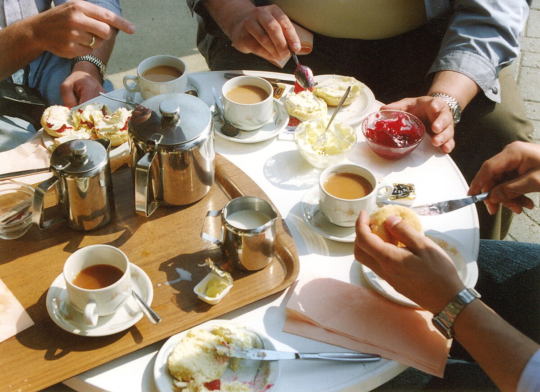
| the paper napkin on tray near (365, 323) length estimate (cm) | 20.2 |
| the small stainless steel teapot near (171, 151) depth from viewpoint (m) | 0.885 |
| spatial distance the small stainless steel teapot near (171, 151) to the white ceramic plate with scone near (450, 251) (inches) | 15.2 |
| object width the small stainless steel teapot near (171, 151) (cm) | 14.6 |
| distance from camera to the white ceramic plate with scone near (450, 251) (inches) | 35.3 |
